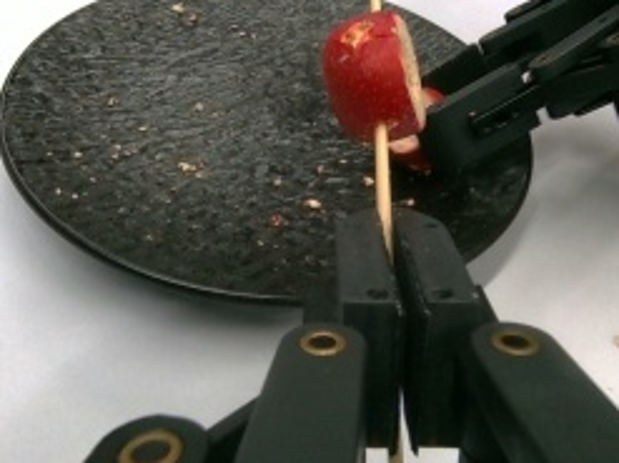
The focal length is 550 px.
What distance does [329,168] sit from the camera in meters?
0.215

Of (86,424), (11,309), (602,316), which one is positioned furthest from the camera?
(602,316)

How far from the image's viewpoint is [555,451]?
5.2cm

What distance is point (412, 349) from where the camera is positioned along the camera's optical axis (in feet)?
0.264

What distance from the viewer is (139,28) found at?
253 millimetres

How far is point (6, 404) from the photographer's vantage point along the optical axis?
0.501 ft

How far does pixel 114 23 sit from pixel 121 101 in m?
0.051

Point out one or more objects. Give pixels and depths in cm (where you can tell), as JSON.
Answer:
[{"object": "thin wooden skewer", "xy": [379, 171]}, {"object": "round black textured plate", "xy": [139, 138], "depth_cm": 21.1}]

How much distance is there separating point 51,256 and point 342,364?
0.491ft

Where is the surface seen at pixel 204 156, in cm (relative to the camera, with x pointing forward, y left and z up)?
(21.1, 4.0, 2.9)

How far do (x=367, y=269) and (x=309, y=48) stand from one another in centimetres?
21.0

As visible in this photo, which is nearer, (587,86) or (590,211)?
(587,86)

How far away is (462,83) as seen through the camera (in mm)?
233

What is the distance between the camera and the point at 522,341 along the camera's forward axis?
70mm

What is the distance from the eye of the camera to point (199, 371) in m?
0.164

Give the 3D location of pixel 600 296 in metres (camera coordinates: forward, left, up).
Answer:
(0.199, -0.109, -0.024)

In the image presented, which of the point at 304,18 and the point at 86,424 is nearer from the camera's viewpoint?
the point at 86,424

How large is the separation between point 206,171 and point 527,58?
137 millimetres
